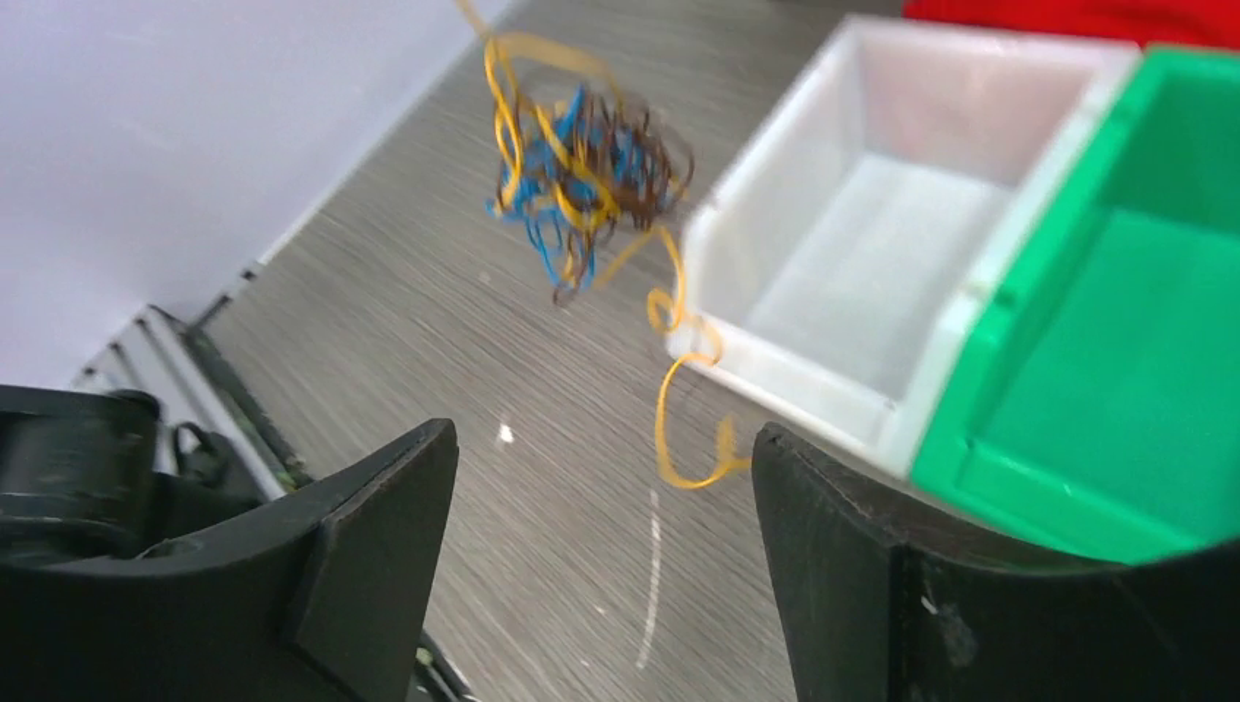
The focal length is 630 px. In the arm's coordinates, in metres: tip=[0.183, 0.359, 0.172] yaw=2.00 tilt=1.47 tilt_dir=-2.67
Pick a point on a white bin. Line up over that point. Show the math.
White bin: at (859, 227)
Going straight down, the gripper lands at: (740, 590)
Gap right in the image ≈ 0.087 m
Gap up in the image ≈ 0.177 m
Image right, in the arm's axes = (cos(yaw), sin(yaw)) = (cos(2.00), sin(2.00)) = (-0.416, 0.909)
Image up, in the arm's axes = (-sin(yaw), cos(yaw)) = (-0.909, -0.416)
Move = gap right · image right + gap up · image up = 0.087 · (-0.416, 0.909) + 0.177 · (-0.909, -0.416) = (-0.197, 0.005) m
Target = tip + move = (0.183, 0.359) + (-0.197, 0.005) = (-0.014, 0.364) m
Distance to move = √((-0.197)² + 0.005²) = 0.197 m
Lined up to begin with (within 0.02 m)? 0.197 ≥ 0.02, so no
